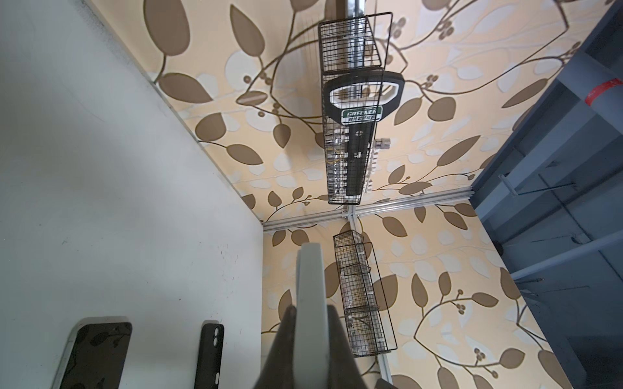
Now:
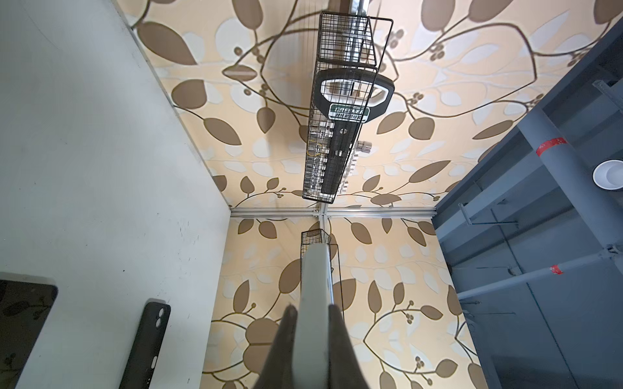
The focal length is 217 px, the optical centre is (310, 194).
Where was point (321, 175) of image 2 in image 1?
[344, 179]
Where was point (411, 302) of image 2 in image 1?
[460, 292]
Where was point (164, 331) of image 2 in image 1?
[221, 348]
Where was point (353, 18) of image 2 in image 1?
[351, 21]
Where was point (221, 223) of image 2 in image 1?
[256, 239]
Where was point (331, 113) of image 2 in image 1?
[344, 119]
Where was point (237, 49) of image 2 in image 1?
[245, 77]
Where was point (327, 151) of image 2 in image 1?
[346, 155]
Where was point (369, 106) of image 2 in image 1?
[381, 104]
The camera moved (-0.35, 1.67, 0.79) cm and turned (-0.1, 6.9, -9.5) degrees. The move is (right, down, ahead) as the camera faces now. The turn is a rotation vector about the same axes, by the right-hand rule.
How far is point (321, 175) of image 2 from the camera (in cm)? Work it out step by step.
In image 1: (344, 179)
Lens distortion: small
Corrected for the turn = (344, 179) rotated by (0.1, -6.9, 9.5) degrees = (320, 182)
Parallax in y = 182 - 175 = 7 px, too small to triangulate
Estimated depth ~ 53.0 cm
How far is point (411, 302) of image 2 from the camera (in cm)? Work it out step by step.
In image 1: (460, 292)
Lens distortion: small, but non-square pixels can throw off triangulation
Estimated depth ~ 84.1 cm
